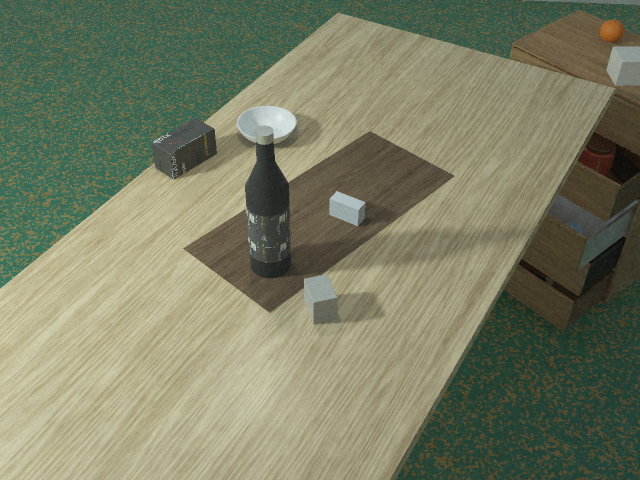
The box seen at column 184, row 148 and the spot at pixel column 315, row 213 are 0.3 m apart.
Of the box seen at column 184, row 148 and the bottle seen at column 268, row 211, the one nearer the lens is the bottle.
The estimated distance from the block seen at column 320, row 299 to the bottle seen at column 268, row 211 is 0.2 m.
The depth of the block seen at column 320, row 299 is 1.4 m.
